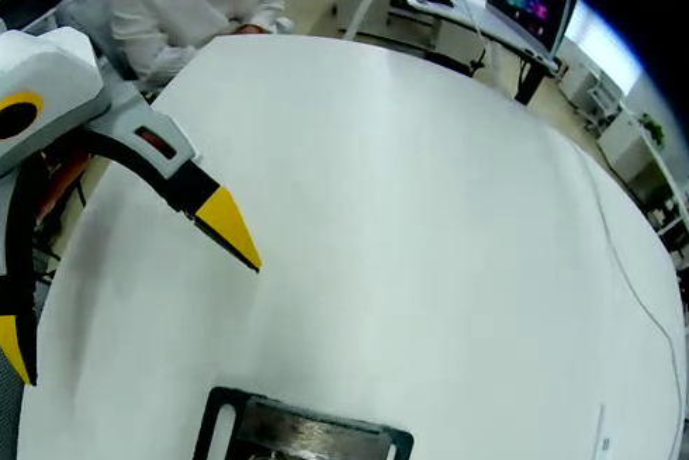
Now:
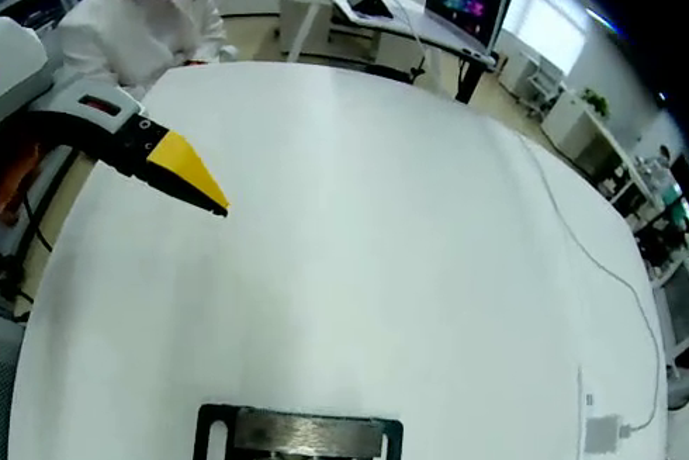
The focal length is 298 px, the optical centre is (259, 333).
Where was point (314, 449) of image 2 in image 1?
[315, 455]
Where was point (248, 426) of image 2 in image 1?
[254, 420]
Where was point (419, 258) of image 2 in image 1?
[459, 267]
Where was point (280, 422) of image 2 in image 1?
[287, 421]
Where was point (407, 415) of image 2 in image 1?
[417, 428]
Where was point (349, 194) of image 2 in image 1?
[395, 189]
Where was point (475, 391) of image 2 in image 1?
[492, 417]
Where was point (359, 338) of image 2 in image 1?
[384, 342]
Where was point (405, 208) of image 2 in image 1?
[452, 212]
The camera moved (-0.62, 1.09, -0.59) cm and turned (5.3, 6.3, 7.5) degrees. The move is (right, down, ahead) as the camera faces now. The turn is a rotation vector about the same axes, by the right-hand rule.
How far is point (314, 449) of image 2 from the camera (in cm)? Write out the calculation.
Same point in image 1: (315, 455)
Lens distortion: too large to triangulate
Depth ≈ 13.9 cm
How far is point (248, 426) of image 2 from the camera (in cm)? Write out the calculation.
Same point in image 1: (254, 420)
Lens distortion: small
With the camera's turn undone = (254, 420) rotated by (-5.3, -6.3, -7.5) degrees = (234, 453)
Shift in y = 453 − 426 = 27 px
Pixels from centre = 453 − 333 = 120 px
Depth = (focal length × move down − pixels from centre × move ahead) ÷ shift = (298 × 1.09 − 120 × (-0.59)) ÷ 27 = (324.82 − (-70.8)) ÷ 27 = 395.62 ÷ 27 = 14.7 cm
